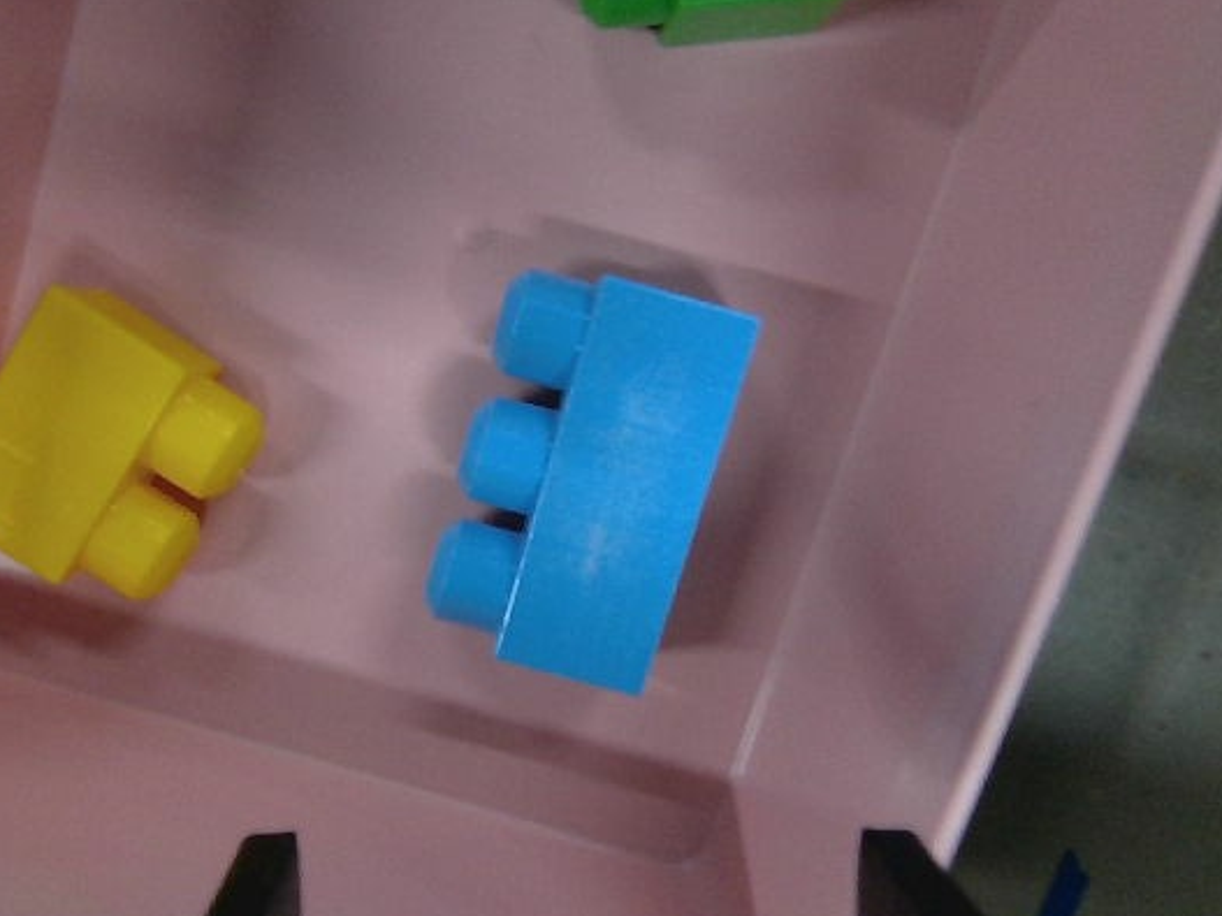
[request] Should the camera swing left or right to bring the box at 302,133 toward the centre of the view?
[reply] left
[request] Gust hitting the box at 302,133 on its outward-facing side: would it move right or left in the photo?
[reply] right
